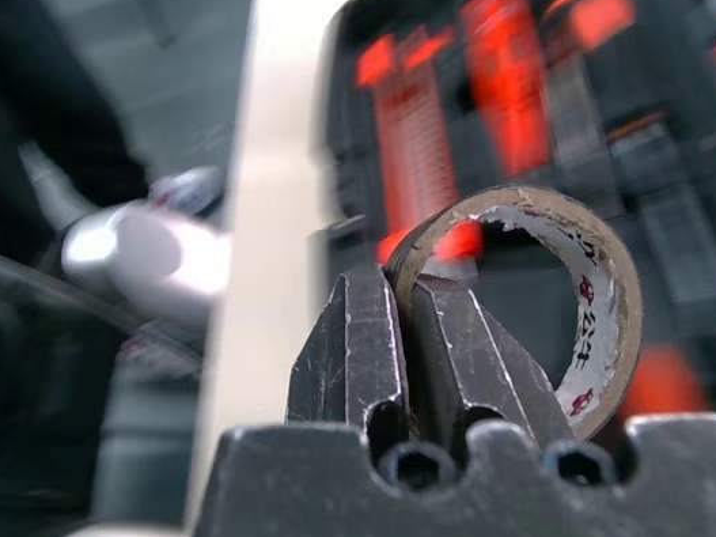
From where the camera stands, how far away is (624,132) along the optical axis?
19.7cm

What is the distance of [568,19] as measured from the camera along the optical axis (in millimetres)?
228

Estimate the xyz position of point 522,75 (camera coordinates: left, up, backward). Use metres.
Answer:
(-0.068, 0.080, -0.221)

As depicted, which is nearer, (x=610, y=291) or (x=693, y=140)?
(x=610, y=291)

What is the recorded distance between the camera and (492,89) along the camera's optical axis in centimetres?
22.4

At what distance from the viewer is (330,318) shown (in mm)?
76

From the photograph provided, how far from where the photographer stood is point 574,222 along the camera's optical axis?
9.4cm

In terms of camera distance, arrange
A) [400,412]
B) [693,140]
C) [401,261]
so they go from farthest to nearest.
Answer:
[693,140] → [401,261] → [400,412]

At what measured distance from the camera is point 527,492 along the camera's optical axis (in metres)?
0.047

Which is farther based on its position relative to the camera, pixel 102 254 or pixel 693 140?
pixel 102 254

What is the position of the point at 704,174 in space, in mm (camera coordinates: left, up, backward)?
(-117, 32, -181)

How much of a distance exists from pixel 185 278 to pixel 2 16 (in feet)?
2.173

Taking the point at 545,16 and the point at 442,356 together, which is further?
the point at 545,16

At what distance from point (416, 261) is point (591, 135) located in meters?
0.144

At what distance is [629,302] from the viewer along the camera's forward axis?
93 mm

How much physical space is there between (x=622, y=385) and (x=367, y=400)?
0.055m

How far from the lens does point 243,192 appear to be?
274mm

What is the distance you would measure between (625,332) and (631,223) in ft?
0.359

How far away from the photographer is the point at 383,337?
0.070 meters

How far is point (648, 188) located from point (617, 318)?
113 millimetres

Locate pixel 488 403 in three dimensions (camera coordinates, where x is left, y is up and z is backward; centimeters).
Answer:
(-1.5, -1.5, -6.1)

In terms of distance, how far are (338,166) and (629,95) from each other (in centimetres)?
12.0

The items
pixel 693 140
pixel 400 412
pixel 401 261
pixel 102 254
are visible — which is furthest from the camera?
pixel 102 254
